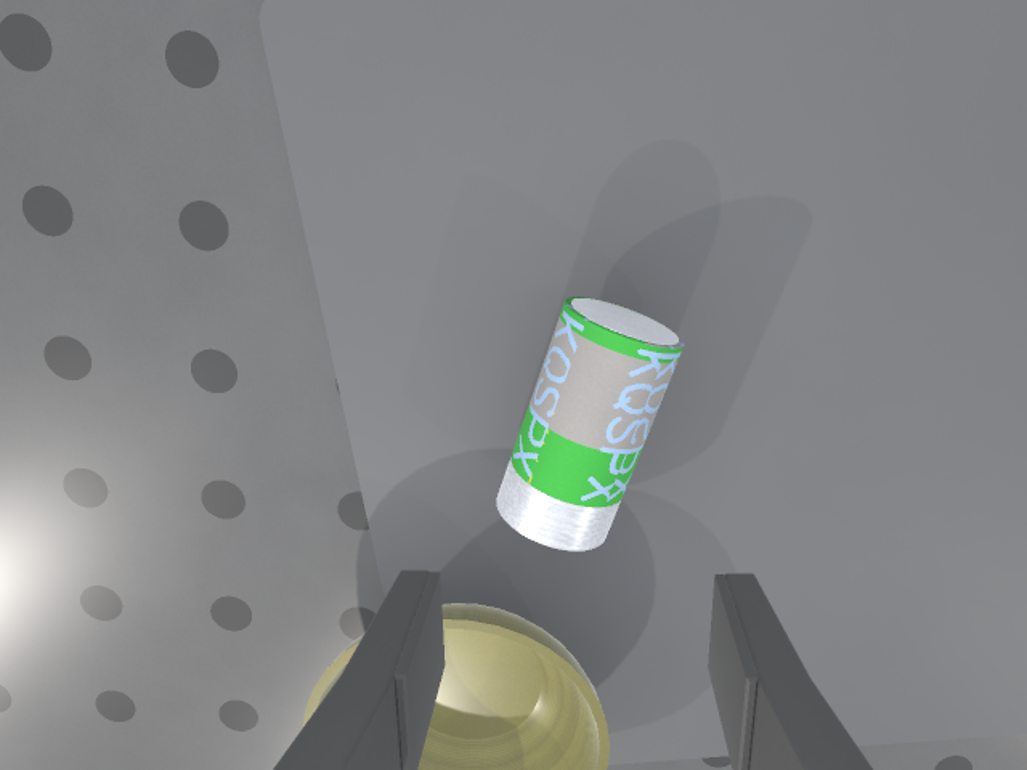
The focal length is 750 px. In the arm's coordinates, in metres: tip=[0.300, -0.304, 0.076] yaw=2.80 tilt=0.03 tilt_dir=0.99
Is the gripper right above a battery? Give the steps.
Battery: at (586, 422)
Going straight down, the gripper lands at: (580, 439)
Gap right in the picture ≈ 0.002 m
Gap up in the picture ≈ 0.004 m
Picture right, in the arm's axes = (cos(yaw), sin(yaw)) = (cos(2.80), sin(2.80)) = (-0.942, 0.335)
Picture up, in the arm's axes = (-sin(yaw), cos(yaw)) = (-0.335, -0.942)
Move = gap right * picture right + gap up * picture up = 0.002 * (-0.942, 0.335) + 0.004 * (-0.335, -0.942) = (-0.003, -0.003) m
Goal = tip + move = (0.300, -0.304) + (-0.003, -0.003) = (0.297, -0.307) m
Distance to move = sqrt((-0.003)^2 + (-0.003)^2) = 0.004 m
Lined up (within 0.02 m)? 0.004 < 0.02, so yes
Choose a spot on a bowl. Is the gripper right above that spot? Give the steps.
Bowl: at (503, 698)
Going straight down, the gripper lands at: (580, 439)
Gap right in the picture ≈ -0.025 m
Gap up in the picture ≈ -0.106 m
Picture right, in the arm's axes = (cos(yaw), sin(yaw)) = (cos(2.80), sin(2.80)) = (-0.942, 0.335)
Picture up, in the arm's axes = (-sin(yaw), cos(yaw)) = (-0.335, -0.942)
Move = gap right * picture right + gap up * picture up = -0.025 * (-0.942, 0.335) + (-0.106) * (-0.335, -0.942) = (0.059, 0.091) m
Goal = tip + move = (0.300, -0.304) + (0.059, 0.091) = (0.359, -0.213) m
Distance to move = sqrt(0.059^2 + 0.091^2) = 0.108 m
Lined up (within 0.02 m)? 0.108 >= 0.02, so no
